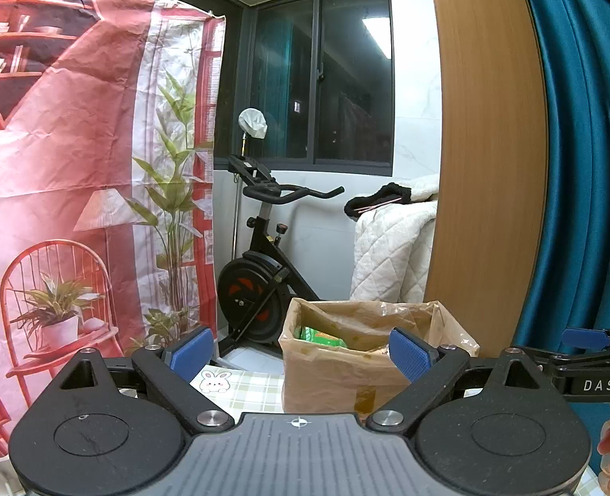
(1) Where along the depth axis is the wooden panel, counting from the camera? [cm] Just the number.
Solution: 64.4
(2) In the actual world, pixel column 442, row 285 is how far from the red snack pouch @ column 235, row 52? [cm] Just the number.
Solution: red snack pouch not visible
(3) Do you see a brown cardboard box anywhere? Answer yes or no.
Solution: yes
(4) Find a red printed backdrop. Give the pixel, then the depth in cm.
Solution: column 87, row 190, 68.7cm
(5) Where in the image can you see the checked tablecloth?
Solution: column 246, row 389
